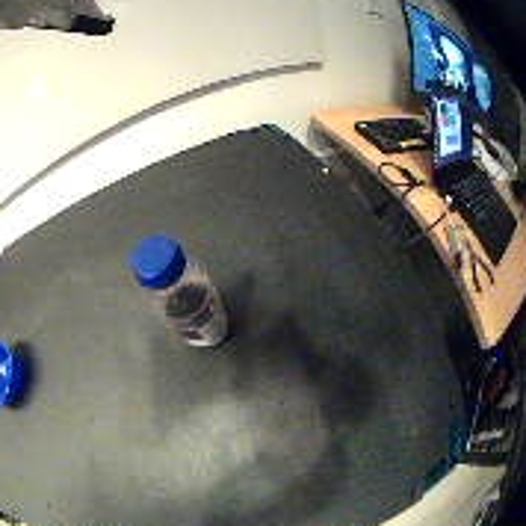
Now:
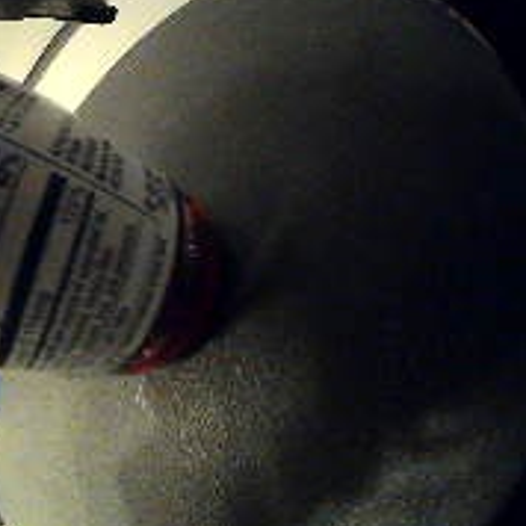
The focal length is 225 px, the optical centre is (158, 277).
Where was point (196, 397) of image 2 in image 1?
[217, 356]
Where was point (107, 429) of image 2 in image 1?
[187, 372]
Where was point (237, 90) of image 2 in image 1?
[234, 272]
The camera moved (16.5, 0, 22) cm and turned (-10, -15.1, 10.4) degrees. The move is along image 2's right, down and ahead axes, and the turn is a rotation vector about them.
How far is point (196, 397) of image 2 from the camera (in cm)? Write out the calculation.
In image 1: (217, 356)
Lens distortion: too large to triangulate
Depth ≈ 6.6 cm
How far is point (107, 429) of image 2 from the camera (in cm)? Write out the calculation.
In image 1: (187, 372)
Lens distortion: too large to triangulate
Depth ≈ 8.6 cm
